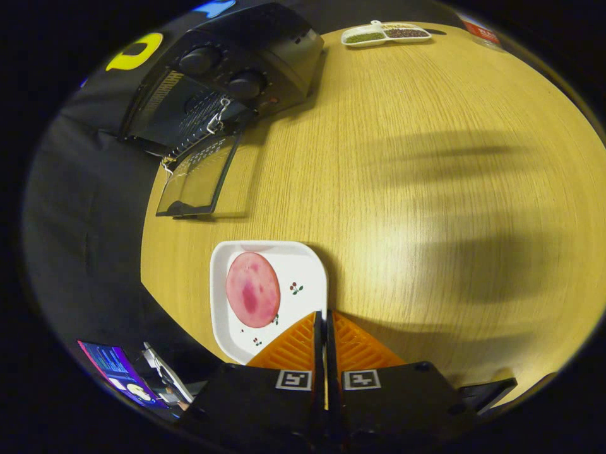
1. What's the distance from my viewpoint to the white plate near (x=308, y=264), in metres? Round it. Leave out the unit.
0.16
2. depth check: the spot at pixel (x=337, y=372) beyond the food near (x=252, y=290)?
No.
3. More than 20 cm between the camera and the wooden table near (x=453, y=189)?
No.
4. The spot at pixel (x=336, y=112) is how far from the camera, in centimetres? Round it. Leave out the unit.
18
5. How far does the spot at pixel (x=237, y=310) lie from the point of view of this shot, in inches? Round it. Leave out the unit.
8
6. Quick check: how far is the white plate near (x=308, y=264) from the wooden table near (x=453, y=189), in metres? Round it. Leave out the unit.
0.13
